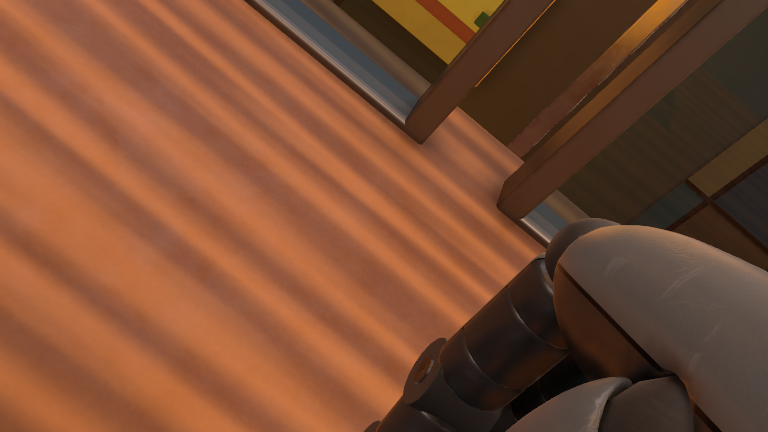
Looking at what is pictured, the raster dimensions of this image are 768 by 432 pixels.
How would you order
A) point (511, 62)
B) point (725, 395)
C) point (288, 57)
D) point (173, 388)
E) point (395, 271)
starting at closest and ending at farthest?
1. point (725, 395)
2. point (173, 388)
3. point (395, 271)
4. point (288, 57)
5. point (511, 62)

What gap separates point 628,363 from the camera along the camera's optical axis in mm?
94

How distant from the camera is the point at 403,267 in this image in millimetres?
598

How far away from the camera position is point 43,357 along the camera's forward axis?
0.381 meters

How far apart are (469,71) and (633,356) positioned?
0.601 m

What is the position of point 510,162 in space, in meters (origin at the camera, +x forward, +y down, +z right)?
(0.821, -0.061, 0.145)

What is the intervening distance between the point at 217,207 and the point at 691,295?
0.456 metres

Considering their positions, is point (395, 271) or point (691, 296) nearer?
point (691, 296)

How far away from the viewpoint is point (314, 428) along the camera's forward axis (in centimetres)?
45.2

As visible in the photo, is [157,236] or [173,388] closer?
[173,388]

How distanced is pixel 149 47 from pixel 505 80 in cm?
148.2

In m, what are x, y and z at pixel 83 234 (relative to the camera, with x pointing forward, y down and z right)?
(0.440, 0.011, -0.185)

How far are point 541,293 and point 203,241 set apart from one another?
0.387 metres

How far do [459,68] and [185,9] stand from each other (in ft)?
0.836

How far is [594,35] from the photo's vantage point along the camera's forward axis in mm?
1814

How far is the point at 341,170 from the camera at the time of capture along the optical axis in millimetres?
629

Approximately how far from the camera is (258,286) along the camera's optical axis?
496 millimetres

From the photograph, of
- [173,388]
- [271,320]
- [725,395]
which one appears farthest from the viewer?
[271,320]

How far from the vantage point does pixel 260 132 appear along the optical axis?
597mm

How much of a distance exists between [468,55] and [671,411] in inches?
24.01

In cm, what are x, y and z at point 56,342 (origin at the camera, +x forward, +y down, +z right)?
(39.0, 6.9, -17.8)

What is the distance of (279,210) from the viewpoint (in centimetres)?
55.3

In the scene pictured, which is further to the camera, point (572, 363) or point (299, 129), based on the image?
point (299, 129)
